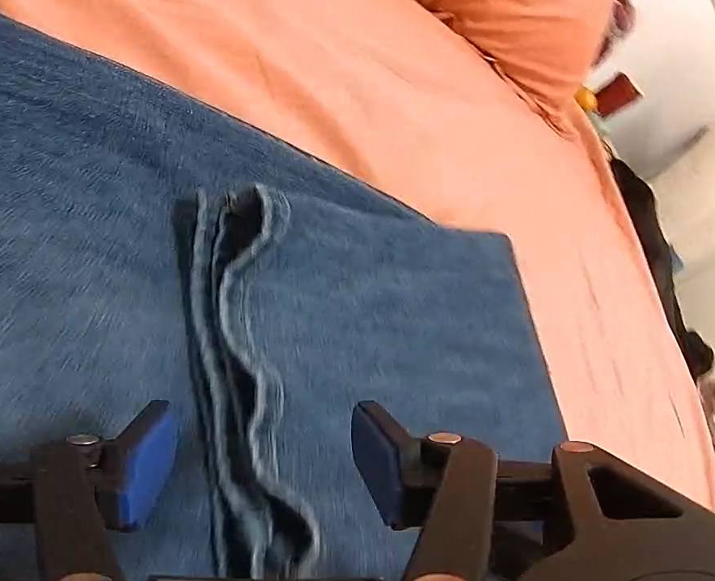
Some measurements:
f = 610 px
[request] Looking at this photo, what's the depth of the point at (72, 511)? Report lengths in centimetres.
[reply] about 7.3 centimeters
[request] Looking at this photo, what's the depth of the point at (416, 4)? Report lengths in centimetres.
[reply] about 66.0 centimeters
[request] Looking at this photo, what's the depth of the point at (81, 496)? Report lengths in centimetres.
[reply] about 7.7 centimeters
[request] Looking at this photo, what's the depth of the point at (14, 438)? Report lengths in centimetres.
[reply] about 12.3 centimeters
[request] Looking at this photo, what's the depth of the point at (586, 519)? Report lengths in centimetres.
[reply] about 7.6 centimeters
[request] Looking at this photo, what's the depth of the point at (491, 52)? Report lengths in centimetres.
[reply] about 78.5 centimeters
